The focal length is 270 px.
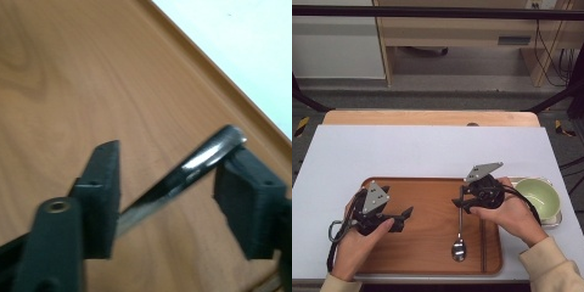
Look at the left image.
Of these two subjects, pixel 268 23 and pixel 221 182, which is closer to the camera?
pixel 221 182

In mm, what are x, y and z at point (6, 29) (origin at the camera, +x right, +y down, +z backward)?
(-126, -105, -236)

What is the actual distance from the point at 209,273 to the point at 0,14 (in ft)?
0.91

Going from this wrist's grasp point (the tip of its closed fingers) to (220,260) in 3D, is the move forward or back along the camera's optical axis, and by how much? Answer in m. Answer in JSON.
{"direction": "forward", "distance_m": 0.039}

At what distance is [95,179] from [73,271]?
0.101ft

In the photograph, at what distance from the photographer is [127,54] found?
0.727 feet

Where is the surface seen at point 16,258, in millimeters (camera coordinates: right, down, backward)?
(-31, 27, -63)

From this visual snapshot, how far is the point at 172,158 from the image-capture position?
0.588 feet

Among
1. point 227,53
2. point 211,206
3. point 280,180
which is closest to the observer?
point 280,180

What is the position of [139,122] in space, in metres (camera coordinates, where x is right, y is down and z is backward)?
(-0.005, -0.017, -0.192)

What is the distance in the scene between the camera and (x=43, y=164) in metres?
0.18

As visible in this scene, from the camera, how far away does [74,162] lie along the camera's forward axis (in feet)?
0.59

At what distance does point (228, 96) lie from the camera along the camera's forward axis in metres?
0.20

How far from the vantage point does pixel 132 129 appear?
0.622 ft

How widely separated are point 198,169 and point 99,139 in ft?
0.35

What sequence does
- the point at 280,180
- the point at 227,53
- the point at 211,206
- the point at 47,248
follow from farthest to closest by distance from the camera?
the point at 227,53
the point at 211,206
the point at 280,180
the point at 47,248

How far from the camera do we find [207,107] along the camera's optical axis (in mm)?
197

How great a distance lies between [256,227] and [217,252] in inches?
3.48

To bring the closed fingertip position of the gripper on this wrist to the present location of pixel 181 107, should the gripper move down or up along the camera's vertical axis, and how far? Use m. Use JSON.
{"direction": "up", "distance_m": 0.035}

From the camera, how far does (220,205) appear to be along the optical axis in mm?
96

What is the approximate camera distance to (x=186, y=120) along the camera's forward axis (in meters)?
0.19

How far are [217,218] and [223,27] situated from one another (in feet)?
0.56

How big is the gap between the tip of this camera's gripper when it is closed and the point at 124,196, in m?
0.07

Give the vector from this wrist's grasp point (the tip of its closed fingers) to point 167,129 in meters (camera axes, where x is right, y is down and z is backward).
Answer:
(0.007, -0.018, -0.077)

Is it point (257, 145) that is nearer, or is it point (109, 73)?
point (257, 145)

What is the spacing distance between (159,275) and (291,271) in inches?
3.82

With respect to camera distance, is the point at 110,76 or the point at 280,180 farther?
the point at 110,76
